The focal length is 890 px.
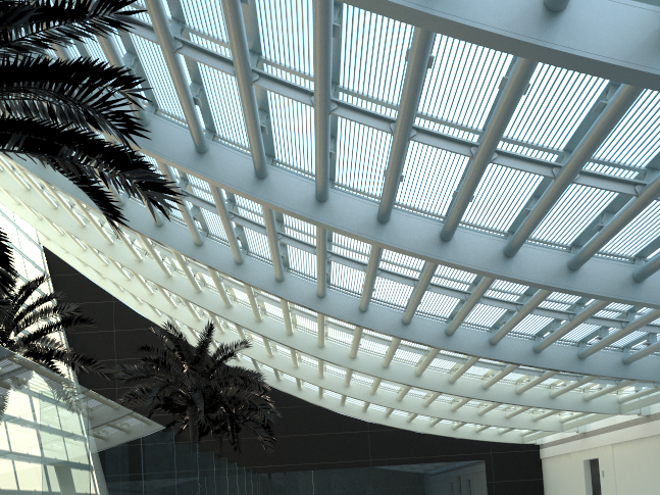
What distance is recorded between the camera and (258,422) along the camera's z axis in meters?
32.1

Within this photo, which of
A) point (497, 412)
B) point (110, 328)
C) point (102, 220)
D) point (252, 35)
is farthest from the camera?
point (110, 328)

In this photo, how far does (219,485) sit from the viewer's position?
20993 millimetres

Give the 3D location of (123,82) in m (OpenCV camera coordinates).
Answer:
(-1.87, -1.46, 8.50)

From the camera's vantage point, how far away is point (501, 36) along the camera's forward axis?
24.3 feet

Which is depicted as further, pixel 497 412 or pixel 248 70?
pixel 497 412

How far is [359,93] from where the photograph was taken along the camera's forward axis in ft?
35.0

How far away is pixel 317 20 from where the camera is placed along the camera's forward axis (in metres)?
8.76

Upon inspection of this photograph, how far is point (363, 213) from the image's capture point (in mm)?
13397

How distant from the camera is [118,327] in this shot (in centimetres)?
3805

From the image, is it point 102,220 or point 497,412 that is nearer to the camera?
point 102,220

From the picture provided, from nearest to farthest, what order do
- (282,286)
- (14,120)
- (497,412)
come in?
(14,120) < (282,286) < (497,412)

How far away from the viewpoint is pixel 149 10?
32.8 ft

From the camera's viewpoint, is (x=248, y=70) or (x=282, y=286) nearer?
(x=248, y=70)

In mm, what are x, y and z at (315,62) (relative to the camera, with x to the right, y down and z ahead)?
(-146, -1824, 9545)

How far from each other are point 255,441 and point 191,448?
20.5 m

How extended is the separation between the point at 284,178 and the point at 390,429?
2515 centimetres

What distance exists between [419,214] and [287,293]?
6370 millimetres

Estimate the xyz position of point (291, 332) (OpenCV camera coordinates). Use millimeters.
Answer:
(-1081, 2341, 24836)

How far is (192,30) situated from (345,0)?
366 centimetres

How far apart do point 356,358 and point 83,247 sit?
1204 centimetres

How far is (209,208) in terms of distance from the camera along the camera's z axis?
16717 mm

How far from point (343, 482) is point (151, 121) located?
79.6 feet
